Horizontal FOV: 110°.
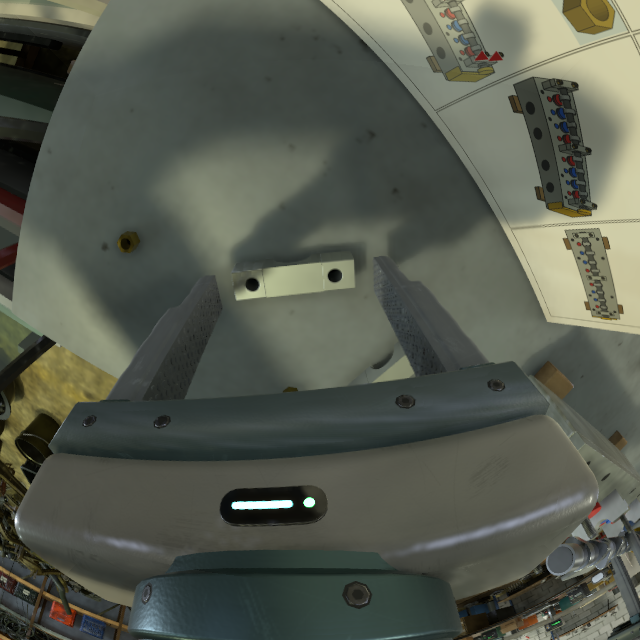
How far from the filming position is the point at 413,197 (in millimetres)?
209

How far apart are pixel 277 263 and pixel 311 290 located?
29mm

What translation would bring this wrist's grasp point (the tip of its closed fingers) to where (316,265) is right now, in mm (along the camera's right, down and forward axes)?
(13, -11, 2)

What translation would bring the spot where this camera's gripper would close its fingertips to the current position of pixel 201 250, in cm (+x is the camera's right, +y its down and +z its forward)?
(-6.7, -2.5, 1.2)

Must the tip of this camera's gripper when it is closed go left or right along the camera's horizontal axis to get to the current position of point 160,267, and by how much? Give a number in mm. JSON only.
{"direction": "left", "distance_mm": 101}

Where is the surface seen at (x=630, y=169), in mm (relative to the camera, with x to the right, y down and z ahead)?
(161, -78, 105)

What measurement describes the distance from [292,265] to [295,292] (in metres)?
0.02

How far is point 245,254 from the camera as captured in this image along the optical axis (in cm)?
22.3

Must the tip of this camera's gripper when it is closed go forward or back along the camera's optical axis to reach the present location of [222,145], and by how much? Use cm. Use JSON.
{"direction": "back", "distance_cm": 2.0}

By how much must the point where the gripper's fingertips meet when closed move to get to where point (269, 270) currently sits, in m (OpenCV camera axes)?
(-0.017, -0.008, 0.002)

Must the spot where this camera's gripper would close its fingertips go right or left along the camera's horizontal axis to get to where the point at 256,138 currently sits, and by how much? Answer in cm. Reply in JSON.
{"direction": "left", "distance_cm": 2.5}

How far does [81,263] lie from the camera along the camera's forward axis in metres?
0.21

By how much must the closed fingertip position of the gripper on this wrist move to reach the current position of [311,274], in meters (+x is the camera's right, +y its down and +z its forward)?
(0.010, -0.006, 0.005)

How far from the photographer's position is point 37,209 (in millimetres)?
188

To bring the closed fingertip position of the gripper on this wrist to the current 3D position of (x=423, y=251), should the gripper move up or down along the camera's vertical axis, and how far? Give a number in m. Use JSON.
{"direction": "up", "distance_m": 0.026}

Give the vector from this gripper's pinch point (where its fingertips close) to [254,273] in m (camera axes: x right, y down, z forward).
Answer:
(-0.027, -0.006, 0.002)

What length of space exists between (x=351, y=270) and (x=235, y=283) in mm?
76

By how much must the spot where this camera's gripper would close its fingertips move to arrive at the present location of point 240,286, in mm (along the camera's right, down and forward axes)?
(-37, 2, 6)

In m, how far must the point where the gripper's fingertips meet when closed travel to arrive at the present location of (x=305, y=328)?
0.06

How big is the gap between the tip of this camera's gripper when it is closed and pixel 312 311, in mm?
45
